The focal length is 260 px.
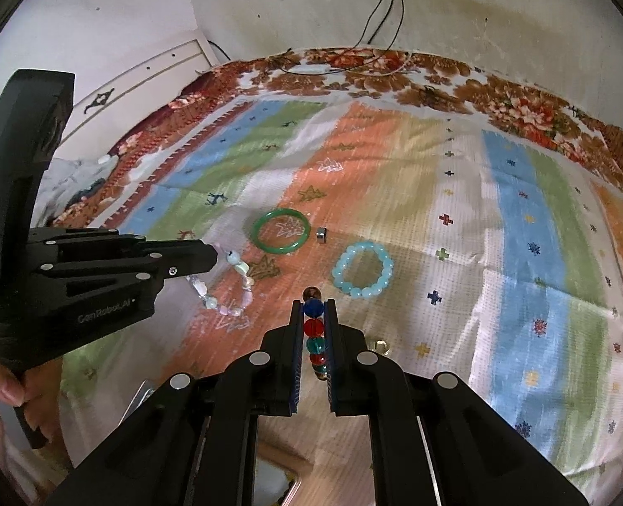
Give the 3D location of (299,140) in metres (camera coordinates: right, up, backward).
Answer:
(-0.024, 0.219, -0.465)

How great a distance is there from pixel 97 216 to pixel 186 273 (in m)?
0.500

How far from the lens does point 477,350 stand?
0.199m

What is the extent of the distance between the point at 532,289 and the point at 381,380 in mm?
289

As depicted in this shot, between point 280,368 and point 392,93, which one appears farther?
point 392,93

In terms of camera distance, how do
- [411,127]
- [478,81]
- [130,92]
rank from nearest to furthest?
[411,127]
[478,81]
[130,92]

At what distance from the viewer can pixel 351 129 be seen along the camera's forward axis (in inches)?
18.26

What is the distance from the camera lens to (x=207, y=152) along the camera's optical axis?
492 millimetres

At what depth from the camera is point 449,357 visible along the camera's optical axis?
20.2 centimetres

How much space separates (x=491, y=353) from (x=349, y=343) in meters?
0.208

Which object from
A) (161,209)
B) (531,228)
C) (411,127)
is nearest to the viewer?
(531,228)

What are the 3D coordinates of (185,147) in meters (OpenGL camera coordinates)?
(-0.309, 0.255, -0.534)

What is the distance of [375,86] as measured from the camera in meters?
0.610

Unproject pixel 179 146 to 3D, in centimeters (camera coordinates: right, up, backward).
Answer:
(-33.4, 26.5, -54.4)

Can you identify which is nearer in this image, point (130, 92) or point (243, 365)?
point (243, 365)

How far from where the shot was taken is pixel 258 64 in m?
0.815

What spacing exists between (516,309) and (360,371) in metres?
0.256

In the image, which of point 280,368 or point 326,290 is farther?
point 326,290

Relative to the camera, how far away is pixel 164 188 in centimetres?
43.3

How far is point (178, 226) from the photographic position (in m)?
0.358

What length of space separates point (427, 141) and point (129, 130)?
0.944m

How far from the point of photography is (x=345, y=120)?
19.24 inches

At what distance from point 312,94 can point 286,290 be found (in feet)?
1.947
